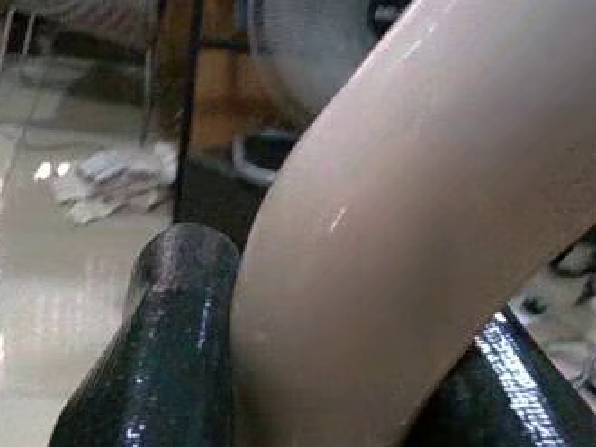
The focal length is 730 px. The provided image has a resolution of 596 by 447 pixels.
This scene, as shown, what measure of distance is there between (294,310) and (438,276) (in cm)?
1.2

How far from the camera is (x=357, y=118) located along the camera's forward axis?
0.06 m

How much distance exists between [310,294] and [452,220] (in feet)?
0.04

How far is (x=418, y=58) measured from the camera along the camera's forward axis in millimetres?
60

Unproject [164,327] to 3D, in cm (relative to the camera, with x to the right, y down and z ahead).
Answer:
(-1.2, 0.9, 6.3)

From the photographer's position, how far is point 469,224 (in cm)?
5.9

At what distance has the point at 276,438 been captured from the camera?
0.227ft

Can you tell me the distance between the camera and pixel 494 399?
6.3cm

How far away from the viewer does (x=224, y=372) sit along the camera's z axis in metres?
0.06

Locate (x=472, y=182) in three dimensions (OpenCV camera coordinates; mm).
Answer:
(14, -3, 58)

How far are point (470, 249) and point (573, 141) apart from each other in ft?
0.04

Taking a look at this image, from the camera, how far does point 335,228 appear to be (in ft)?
0.20

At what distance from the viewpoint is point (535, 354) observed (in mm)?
69

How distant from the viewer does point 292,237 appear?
0.06 m

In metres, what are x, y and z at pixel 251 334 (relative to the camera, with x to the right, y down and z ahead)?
(-0.004, 0.010, 0.067)
